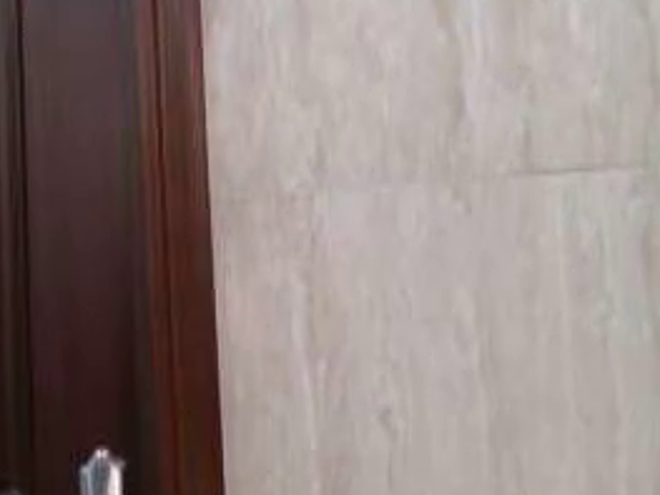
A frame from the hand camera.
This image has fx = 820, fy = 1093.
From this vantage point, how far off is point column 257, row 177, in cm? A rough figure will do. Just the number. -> 76
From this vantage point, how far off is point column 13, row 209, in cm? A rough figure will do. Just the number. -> 82
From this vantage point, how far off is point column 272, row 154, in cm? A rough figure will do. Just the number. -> 77
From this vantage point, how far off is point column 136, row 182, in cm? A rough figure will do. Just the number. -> 79
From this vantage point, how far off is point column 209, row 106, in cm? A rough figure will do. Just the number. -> 76
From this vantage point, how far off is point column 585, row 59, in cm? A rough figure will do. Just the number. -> 82
